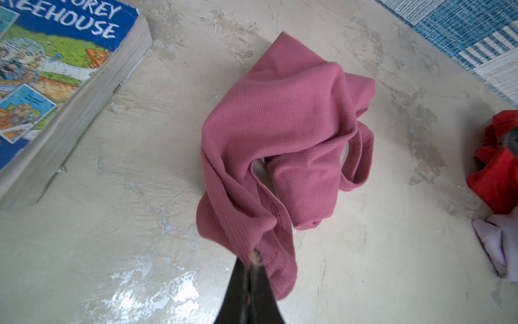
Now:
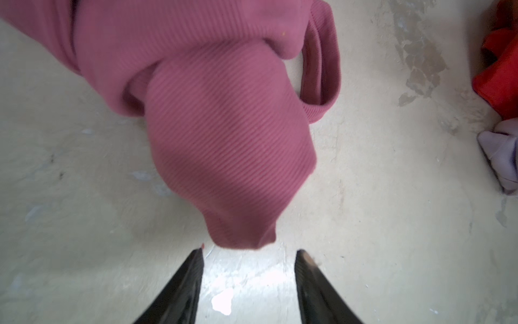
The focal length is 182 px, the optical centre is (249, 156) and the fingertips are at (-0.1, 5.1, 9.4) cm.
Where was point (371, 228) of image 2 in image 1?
[384, 267]
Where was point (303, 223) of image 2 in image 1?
[338, 247]
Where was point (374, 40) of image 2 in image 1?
[393, 138]
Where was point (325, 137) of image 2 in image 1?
[357, 193]
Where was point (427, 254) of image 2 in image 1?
[428, 305]
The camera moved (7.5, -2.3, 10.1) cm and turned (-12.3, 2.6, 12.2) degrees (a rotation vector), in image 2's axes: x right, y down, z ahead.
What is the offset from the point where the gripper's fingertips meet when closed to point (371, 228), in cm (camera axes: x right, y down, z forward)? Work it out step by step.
Same point in image 1: (384, 267)
Lens distortion: small, but non-square pixels can throw off triangulation
Depth ≈ 19.0 cm
Right of the camera ≈ 12.8 cm
Down from the camera ≈ 7.0 cm
From the fingertips = (right, down, depth) − fingertips = (12.8, 7.0, 19.0) − (-0.1, 5.1, 9.4) = (12.9, 1.9, 9.6) cm
Is that point where the fingertips would close? no
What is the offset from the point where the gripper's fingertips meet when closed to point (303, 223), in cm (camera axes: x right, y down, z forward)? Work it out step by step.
Same point in image 1: (338, 247)
Lens distortion: small, but non-square pixels can throw off triangulation
Depth ≈ 16.5 cm
Right of the camera ≈ 4.9 cm
Down from the camera ≈ 5.7 cm
From the fingertips = (right, down, depth) − fingertips = (4.9, 5.7, 16.5) − (-0.1, 5.1, 9.4) = (5.0, 0.6, 7.1) cm
Is that point where the fingertips would close? no
